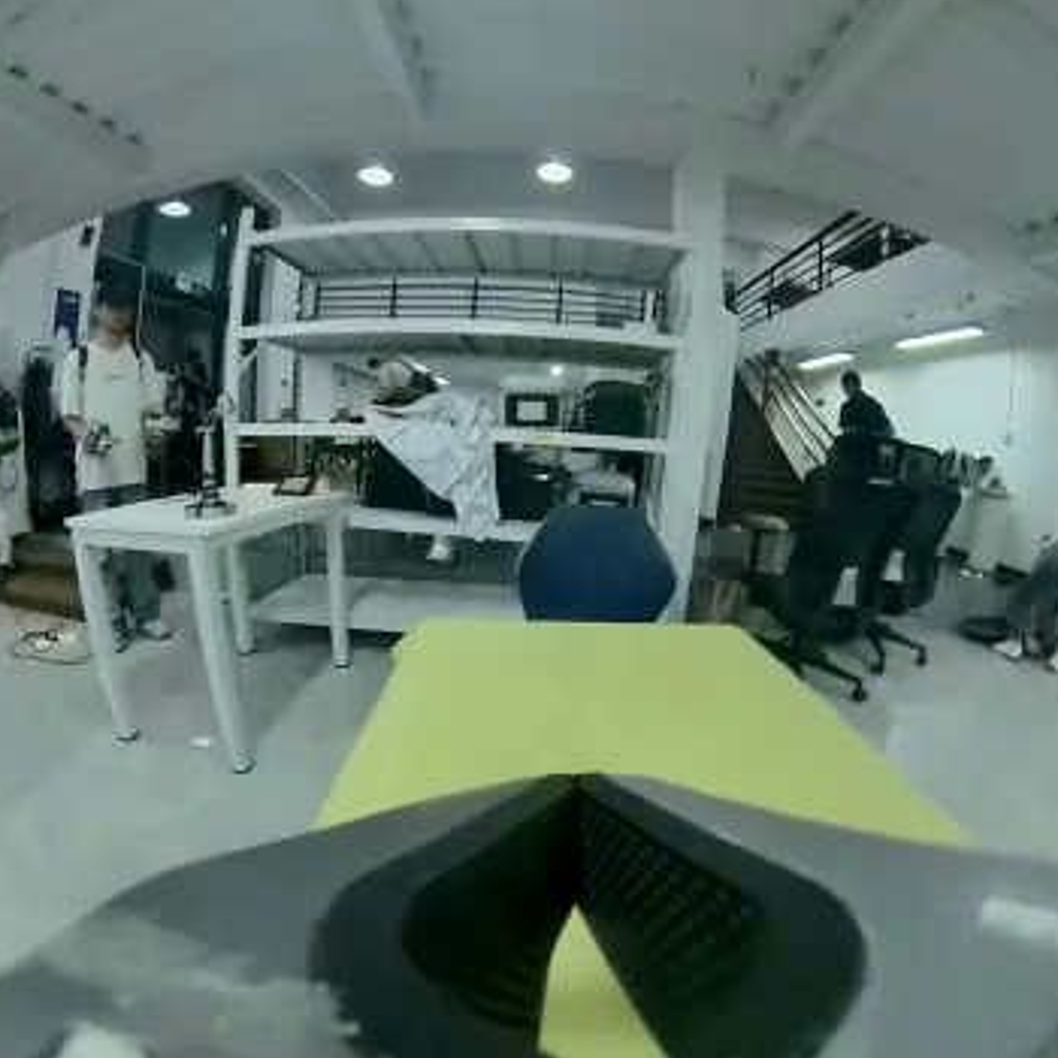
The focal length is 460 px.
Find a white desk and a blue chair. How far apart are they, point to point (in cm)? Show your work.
White desk: pixel (201, 530), depth ≈ 97.2 cm
Blue chair: pixel (597, 566), depth ≈ 125.7 cm
Offset across the image ≈ 100.1 cm
Depth offset = 125.7 - 97.2 = 28.5 cm
Distance = √(offset across the image² + depth offset²) = √(100.1² + 28.5²) = 104.1 cm
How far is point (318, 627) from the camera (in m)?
2.183
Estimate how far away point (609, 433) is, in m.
1.936
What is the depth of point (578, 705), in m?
0.587
